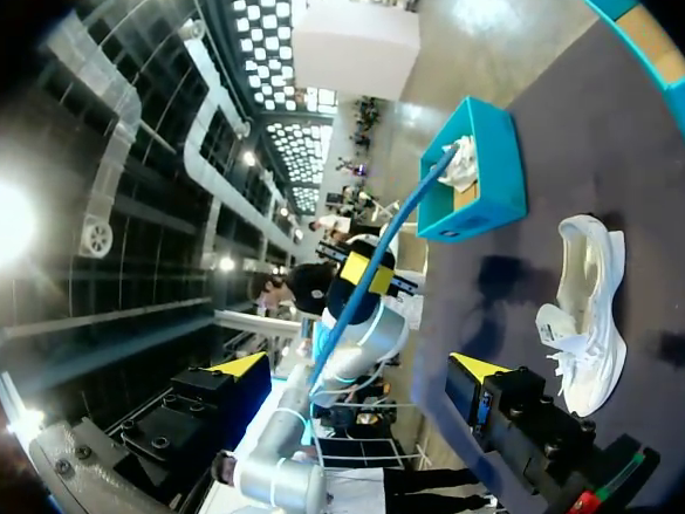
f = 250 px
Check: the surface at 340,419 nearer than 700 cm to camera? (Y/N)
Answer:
Y
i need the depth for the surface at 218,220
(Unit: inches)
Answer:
250.9 in
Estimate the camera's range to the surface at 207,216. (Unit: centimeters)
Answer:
590.1 cm
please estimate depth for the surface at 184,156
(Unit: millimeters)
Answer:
4430 mm
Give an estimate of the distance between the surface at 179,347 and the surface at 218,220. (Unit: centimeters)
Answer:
359.3 cm
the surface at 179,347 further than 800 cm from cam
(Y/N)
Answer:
N
